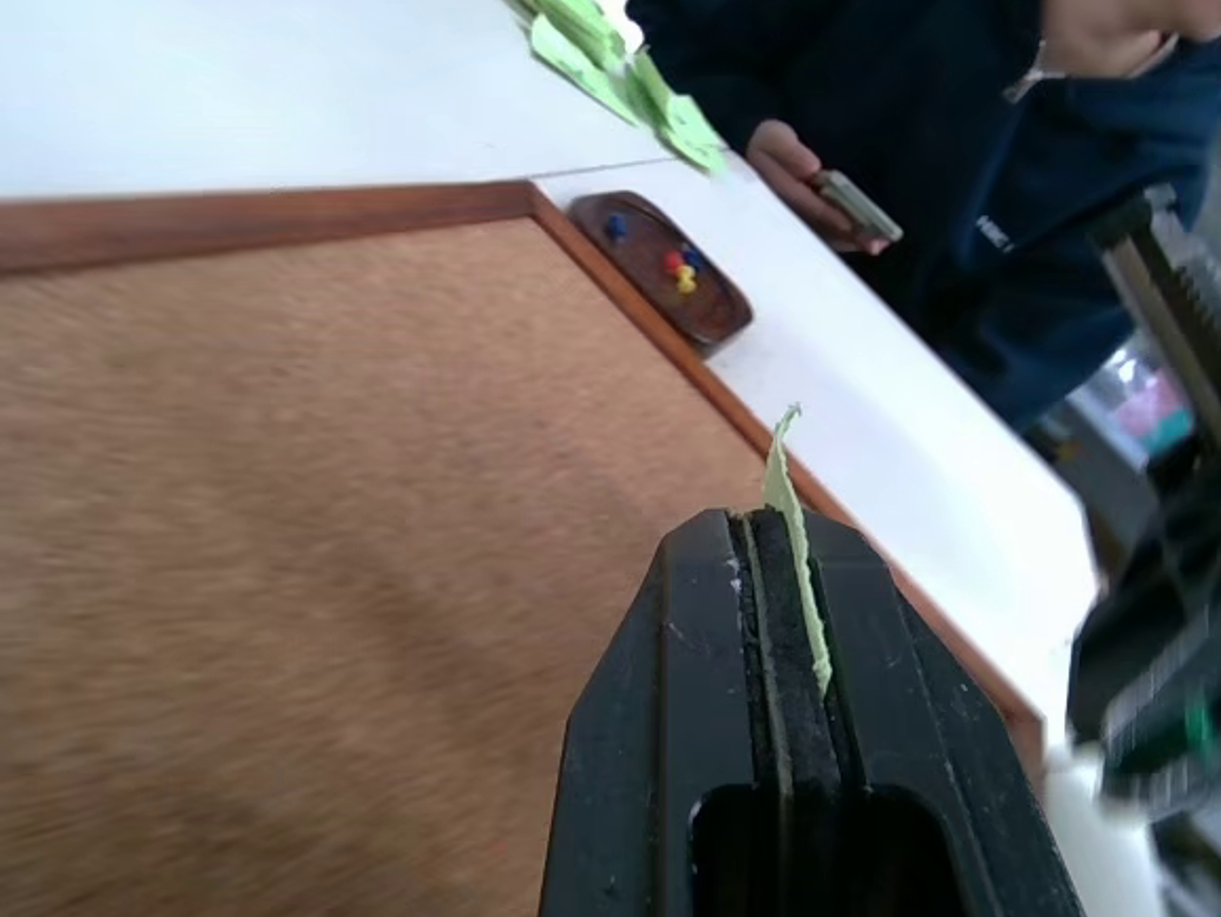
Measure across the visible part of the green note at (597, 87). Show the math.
True size ≈ 8.9 cm
Edge pixels: (530, 26), (638, 124)
Size in the image = √((638 − 530)² + (124 − 26)²) = 146 px
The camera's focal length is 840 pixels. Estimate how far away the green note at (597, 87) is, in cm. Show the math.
Depth = focal length × true size ÷ size in the image = 840 × 8.9 ÷ 146 = 51.2 cm
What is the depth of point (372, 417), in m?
0.194
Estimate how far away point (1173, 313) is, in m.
0.169
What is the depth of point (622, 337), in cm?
31.2
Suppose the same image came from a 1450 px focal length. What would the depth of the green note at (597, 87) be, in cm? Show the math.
Depth = focal length × true size ÷ size in the image = 1450 × 8.9 ÷ 146 = 88.4 cm
